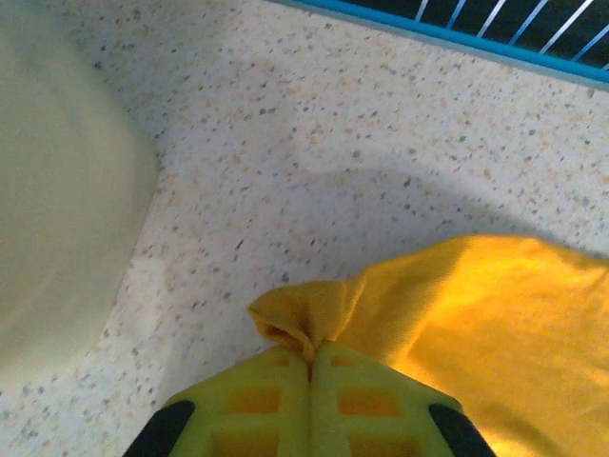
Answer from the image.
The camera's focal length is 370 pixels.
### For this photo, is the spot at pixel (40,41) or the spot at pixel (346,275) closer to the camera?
The spot at pixel (40,41), it seems.

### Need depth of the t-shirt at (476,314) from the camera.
The camera is 16.5 cm from the t-shirt at (476,314).

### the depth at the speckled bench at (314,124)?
Maybe 18.6 cm.

